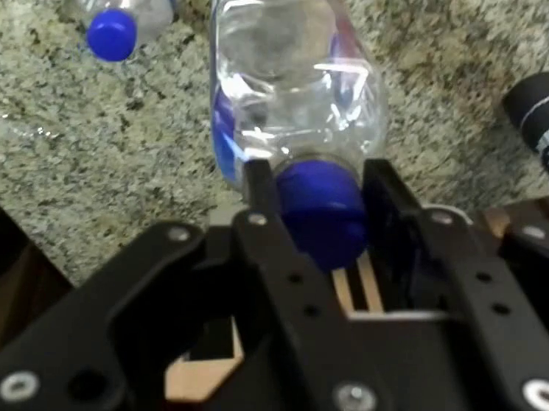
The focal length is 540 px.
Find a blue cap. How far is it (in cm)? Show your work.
Position in the image: (111, 32)
Endpoints: (111, 9), (111, 61)
Apparent size = 61 - 9 = 52 px
True size ~ 3.3 cm
Depth = focal length * true size / apparent size = 540 * 3.3 / 52 = 34.3 cm
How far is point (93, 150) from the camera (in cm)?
63.3
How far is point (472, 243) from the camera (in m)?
0.117
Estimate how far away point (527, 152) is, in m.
0.641
